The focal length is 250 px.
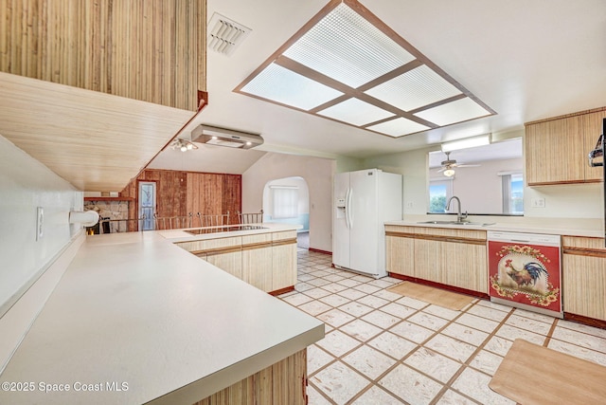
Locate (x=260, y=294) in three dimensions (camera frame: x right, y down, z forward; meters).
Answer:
(-0.14, 0.31, 0.85)

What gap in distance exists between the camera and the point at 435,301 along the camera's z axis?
2906 millimetres

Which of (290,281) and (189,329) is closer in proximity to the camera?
(189,329)

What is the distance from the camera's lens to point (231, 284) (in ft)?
3.12

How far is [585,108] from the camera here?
7.91 ft

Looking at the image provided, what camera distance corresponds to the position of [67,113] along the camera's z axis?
452 mm

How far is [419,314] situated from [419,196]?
2.15 m

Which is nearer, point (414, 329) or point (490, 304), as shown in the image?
point (414, 329)

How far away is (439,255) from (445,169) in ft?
5.49

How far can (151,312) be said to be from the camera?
71 centimetres

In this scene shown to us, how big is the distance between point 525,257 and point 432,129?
172cm

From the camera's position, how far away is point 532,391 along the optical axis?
4.93 ft

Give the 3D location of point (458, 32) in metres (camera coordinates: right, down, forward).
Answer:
(0.86, -0.94, 1.37)

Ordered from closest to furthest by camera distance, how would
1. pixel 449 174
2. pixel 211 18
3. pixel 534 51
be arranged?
pixel 211 18 < pixel 534 51 < pixel 449 174

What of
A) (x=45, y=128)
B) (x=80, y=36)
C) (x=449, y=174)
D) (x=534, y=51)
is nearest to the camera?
(x=80, y=36)

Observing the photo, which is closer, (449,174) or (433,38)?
(433,38)

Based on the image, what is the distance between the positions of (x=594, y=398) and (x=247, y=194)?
25.8 feet

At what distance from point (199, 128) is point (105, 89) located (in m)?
2.81

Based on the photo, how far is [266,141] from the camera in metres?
3.74

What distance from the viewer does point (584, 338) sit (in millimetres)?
2080

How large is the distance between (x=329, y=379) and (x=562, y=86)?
283 cm

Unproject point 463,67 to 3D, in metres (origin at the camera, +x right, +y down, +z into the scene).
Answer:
(1.10, -0.92, 1.70)

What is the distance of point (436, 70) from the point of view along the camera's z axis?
171 cm
